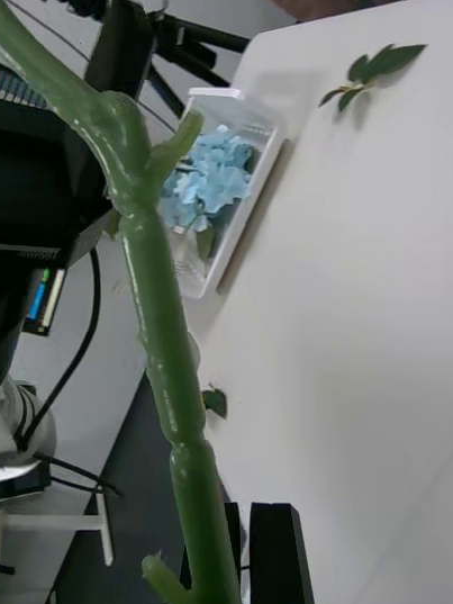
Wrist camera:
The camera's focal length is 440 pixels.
What distance separates the spot at <85, 532> from the camera? -> Approx. 3268 millimetres.
The spot at <420, 601> or the spot at <322, 469>, which one's closer? -> The spot at <420, 601>.
How far off is the spot at <445, 53> from whoever took this picture? -> Approx. 504 millimetres.
Which one is more distant from the lens: the spot at <170, 71> or the spot at <188, 39>? -> The spot at <170, 71>.
Distance of the spot at <393, 214> from the lens? -> Approx. 512 millimetres.
